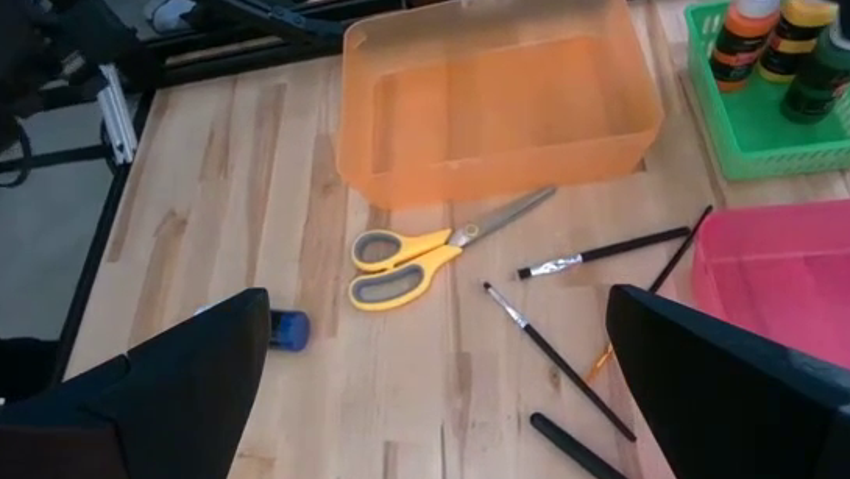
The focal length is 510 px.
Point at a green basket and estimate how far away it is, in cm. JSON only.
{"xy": [819, 147], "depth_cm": 34.0}
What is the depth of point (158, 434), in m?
0.066
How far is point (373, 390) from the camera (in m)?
0.397
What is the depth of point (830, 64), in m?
0.353
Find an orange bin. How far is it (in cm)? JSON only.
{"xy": [501, 99], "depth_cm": 49.5}
